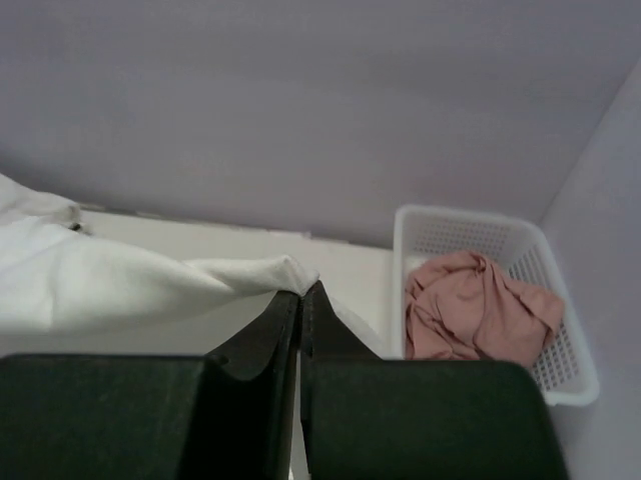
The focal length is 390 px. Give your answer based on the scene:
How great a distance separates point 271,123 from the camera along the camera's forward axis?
0.658m

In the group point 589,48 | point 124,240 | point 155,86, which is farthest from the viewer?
point 124,240

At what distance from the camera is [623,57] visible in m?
0.511

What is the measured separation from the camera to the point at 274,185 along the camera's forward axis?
751 mm

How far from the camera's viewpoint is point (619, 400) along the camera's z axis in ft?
1.497

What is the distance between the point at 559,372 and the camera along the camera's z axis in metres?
0.544

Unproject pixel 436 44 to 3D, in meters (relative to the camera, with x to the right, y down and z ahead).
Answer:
(0.159, -0.278, 0.535)

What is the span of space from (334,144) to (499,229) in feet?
1.107

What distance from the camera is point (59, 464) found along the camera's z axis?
29mm

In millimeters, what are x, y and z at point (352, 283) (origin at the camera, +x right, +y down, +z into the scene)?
(58, 69, 727)

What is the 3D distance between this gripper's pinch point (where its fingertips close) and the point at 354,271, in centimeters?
60.5

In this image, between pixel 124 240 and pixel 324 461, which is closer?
pixel 324 461

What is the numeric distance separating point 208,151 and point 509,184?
536 millimetres

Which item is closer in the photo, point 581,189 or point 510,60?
point 510,60

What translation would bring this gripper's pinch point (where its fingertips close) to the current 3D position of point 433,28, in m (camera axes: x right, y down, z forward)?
(0.157, -0.309, 0.372)

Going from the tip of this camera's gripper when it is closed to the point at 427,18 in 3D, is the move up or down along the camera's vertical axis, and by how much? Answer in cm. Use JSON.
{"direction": "up", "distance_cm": 31.8}

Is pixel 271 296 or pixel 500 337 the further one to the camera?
pixel 500 337

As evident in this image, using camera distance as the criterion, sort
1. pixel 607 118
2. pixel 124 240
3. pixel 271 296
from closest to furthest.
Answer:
pixel 271 296 → pixel 607 118 → pixel 124 240

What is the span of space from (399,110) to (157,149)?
0.448m

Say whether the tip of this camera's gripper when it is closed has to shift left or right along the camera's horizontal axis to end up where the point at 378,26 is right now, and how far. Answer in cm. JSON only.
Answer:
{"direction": "right", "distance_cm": 8.4}

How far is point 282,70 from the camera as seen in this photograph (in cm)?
59.2

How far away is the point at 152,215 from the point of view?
862 mm

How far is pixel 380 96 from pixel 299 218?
0.299 metres

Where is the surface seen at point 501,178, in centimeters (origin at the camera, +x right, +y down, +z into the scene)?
(30.8, -11.5, 66.5)

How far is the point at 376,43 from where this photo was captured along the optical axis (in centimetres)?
54.5

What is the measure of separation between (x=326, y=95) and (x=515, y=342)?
18.60 inches

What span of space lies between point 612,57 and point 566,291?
0.330 m
